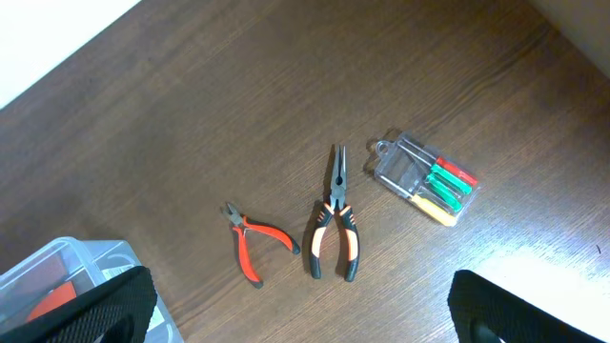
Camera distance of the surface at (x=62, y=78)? approximately 45.6 centimetres
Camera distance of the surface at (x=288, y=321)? approximately 38.1 centimetres
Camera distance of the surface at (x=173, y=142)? approximately 42.7 centimetres
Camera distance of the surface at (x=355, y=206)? approximately 39.3 centimetres
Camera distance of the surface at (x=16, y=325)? approximately 40.7 centimetres
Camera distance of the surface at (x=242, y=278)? approximately 39.3 centimetres
